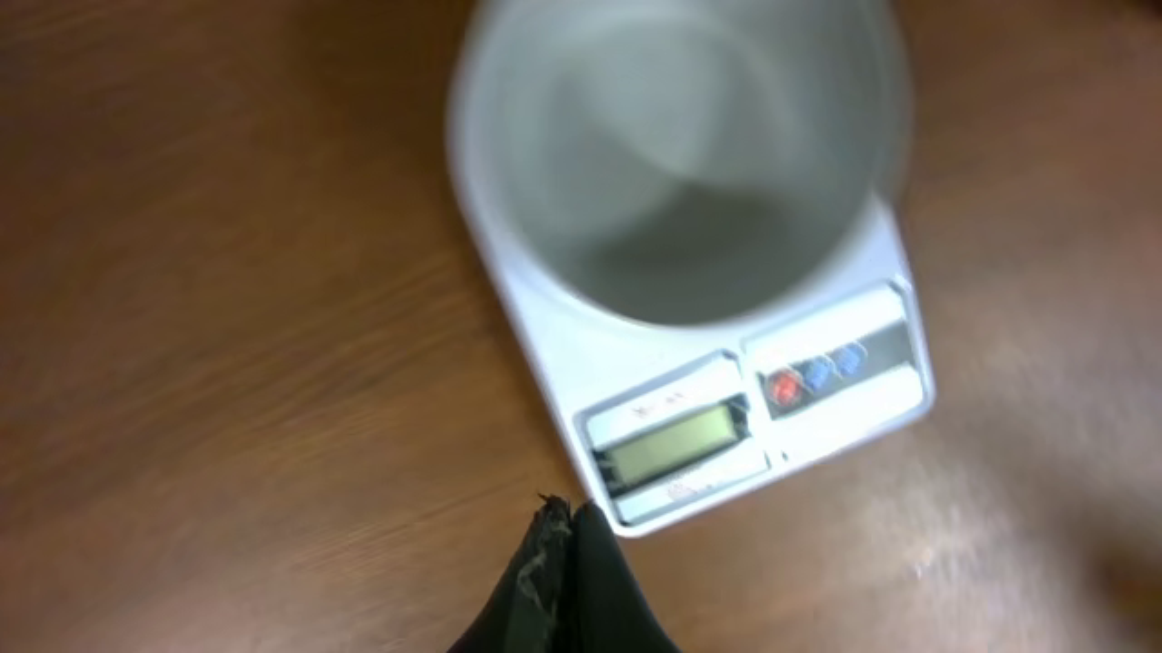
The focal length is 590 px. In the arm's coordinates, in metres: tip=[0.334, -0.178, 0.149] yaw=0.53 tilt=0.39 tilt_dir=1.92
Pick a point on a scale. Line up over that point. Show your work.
Scale: pixel (679, 127)
Spot straight below the gripper: (554, 387)
Error right in the image ≈ 0.043 m
Error up in the image ≈ 0.095 m
Image right, in the arm's axes = (cos(yaw), sin(yaw)) = (cos(0.53), sin(0.53)) = (0.863, 0.506)
Image up, in the arm's axes = (-sin(yaw), cos(yaw)) = (-0.506, 0.863)
Move = error right × image right + error up × image up = 0.043 × (0.863, 0.506) + 0.095 × (-0.506, 0.863) = (-0.011, 0.104) m
Target = tip + move = (0.334, -0.178) + (-0.011, 0.104) = (0.323, -0.074) m
Distance to move = √((-0.011)² + 0.104²) = 0.105 m
Lined up before the move (within 0.02 m)? 0.105 ≥ 0.02, so no
